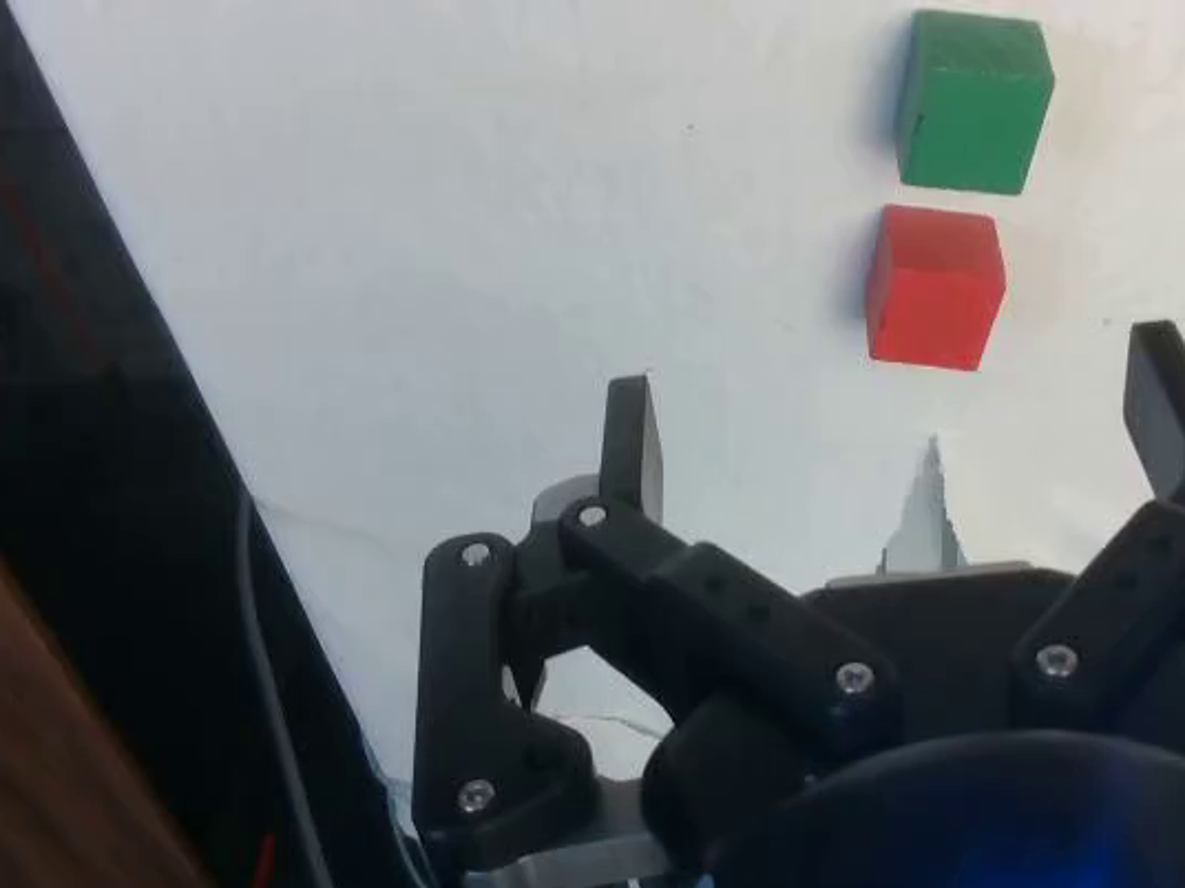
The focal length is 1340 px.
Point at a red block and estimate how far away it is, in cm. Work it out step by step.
Position in the image: (936, 286)
Endpoints: (926, 365), (943, 211)
Size in the image = sqrt((943 - 926)^2 + (365 - 211)^2) = 155 px
Physical size ≈ 6.6 cm
Depth = focal length * physical size / size in the image = 1340 * 6.6 / 155 = 57.1 cm
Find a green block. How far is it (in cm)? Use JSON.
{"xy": [976, 100], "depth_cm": 50.3}
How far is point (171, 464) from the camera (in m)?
1.594
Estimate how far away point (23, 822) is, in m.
1.047
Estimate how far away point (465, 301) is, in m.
0.639
